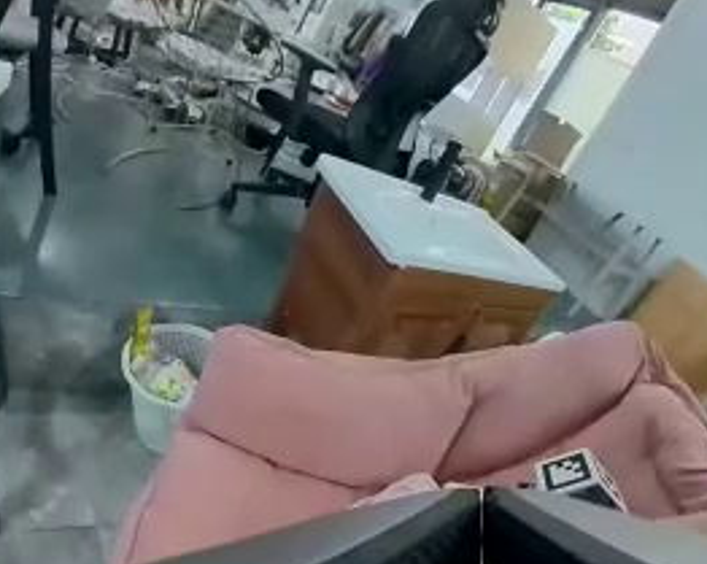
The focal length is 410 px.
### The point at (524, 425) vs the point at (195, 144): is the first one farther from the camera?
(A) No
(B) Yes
(A)

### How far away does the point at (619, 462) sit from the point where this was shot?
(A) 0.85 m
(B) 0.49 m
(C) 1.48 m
(B)

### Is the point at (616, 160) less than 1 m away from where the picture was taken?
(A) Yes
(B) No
(B)

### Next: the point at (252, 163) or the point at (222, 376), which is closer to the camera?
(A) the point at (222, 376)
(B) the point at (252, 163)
(A)

